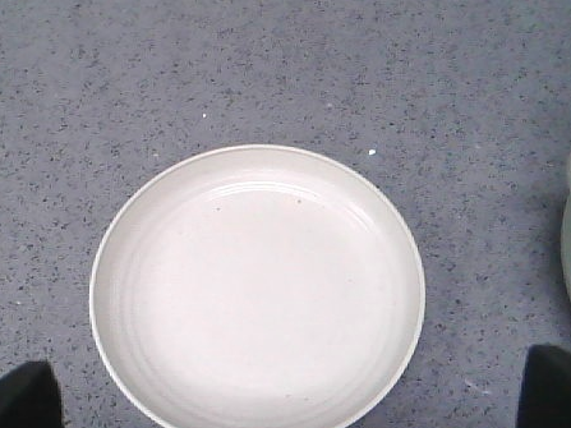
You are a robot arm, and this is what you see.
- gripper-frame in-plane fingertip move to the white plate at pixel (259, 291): 1.4 cm left / 10.2 cm down
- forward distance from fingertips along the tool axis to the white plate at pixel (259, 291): 24.8 cm
